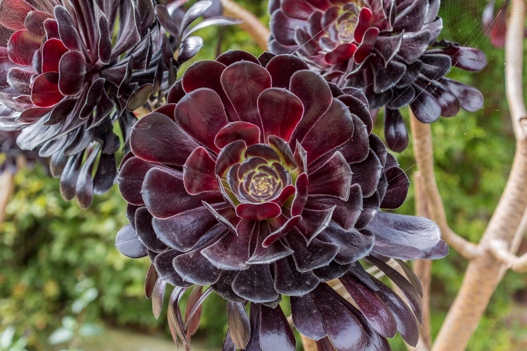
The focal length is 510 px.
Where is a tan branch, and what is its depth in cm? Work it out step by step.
Pixel: (432, 190)
Endpoints: (408, 108), (466, 258)
Span in the image = sqrt((466 - 408)^2 + (258 - 108)^2) = 161 px
Actual span: about 16.6 cm
Depth = focal length * actual span / span in the image = 510 * 16.6 / 161 = 52.6 cm
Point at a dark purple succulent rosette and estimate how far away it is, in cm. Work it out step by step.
Pixel: (420, 88)
Endpoints: (370, 106), (486, 64)
Span in the image = sqrt((486 - 370)^2 + (106 - 64)^2) = 123 px
Actual span: about 9.5 cm
Depth = focal length * actual span / span in the image = 510 * 9.5 / 123 = 39.4 cm
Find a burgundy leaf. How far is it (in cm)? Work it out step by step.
Pixel: (172, 194)
Endpoints: (142, 188), (222, 201)
Span in the image = sqrt((222 - 142)^2 + (201 - 188)^2) = 81 px
Actual span: about 5.1 cm
Depth = focal length * actual span / span in the image = 510 * 5.1 / 81 = 32.1 cm
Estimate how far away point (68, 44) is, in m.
0.36
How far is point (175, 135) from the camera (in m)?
0.33
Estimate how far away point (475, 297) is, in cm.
54.3
